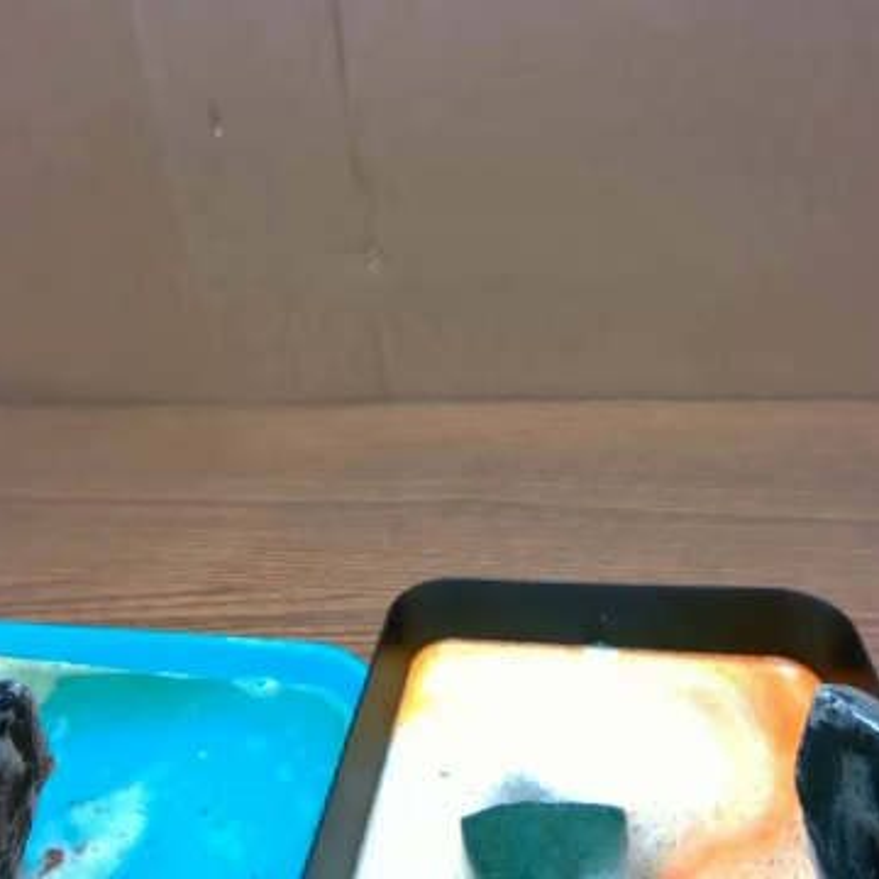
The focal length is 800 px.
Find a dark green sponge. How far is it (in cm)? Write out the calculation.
Location: (540, 838)
Edge pixels: (462, 839), (626, 839)
Size in pixels = 626 - 462 = 164 px
Physical size ≈ 5.1 cm
Distance = focal length · physical size / size in pixels = 800 · 5.1 / 164 = 24.9 cm
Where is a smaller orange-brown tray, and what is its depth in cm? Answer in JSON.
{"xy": [618, 611], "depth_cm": 35.0}
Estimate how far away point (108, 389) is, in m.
0.711
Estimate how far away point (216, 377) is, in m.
0.682
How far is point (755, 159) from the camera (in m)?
0.521
